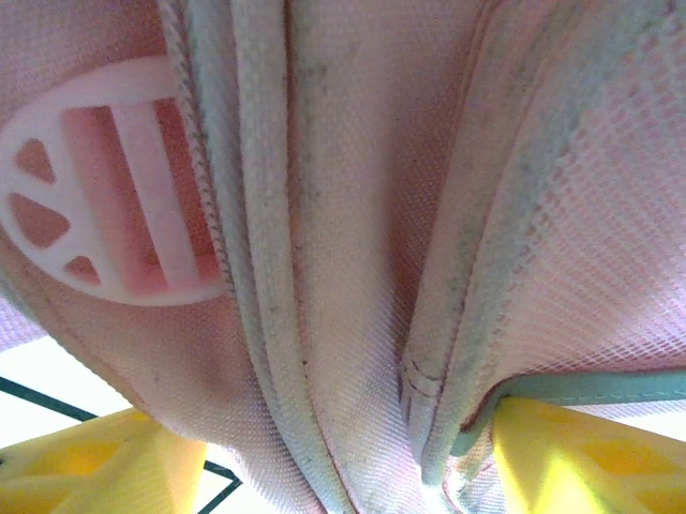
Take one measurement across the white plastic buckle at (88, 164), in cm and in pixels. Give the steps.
Actual size ~ 3.4 cm
Edge pixels: (67, 80), (123, 303)
Size in the image = sqrt((123 - 67)**2 + (303 - 80)**2) = 230 px
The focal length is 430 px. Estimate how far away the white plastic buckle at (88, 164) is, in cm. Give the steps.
Depth = focal length * actual size / size in the image = 430 * 3.4 / 230 = 6.4 cm
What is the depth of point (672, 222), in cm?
7.1
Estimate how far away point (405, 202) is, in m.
0.075
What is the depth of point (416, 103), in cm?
6.8
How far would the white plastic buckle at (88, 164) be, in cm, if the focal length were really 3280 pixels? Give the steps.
Depth = focal length * actual size / size in the image = 3280 * 3.4 / 230 = 48.5 cm
